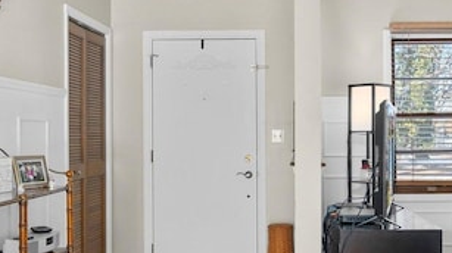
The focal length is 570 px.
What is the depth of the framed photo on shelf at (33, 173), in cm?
318.9
